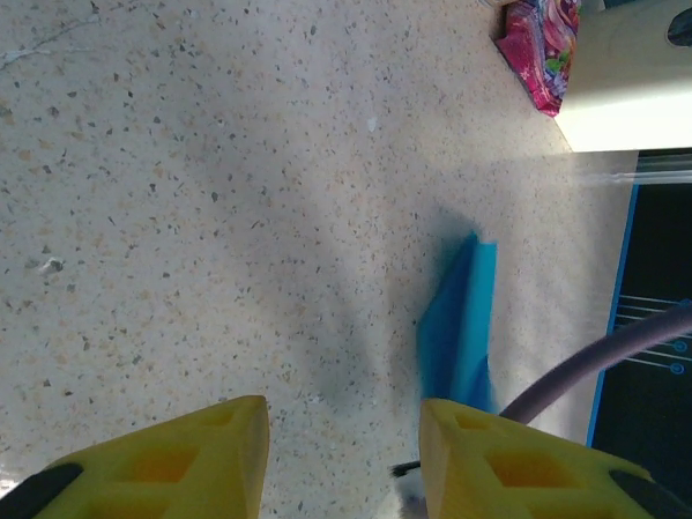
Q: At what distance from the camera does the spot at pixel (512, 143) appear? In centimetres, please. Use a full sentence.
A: The range from the camera to the spot at pixel (512, 143) is 42 centimetres.
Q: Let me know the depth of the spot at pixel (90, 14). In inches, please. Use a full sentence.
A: The spot at pixel (90, 14) is at a depth of 6 inches.
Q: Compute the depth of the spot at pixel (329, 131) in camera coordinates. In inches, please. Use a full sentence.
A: The camera is separated from the spot at pixel (329, 131) by 10 inches.
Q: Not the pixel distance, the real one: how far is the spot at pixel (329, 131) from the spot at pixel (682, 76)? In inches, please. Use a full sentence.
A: The spot at pixel (329, 131) and the spot at pixel (682, 76) are 14 inches apart.
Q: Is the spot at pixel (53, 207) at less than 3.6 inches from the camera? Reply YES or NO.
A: NO.
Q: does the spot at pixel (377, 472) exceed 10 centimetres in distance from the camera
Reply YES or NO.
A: YES.
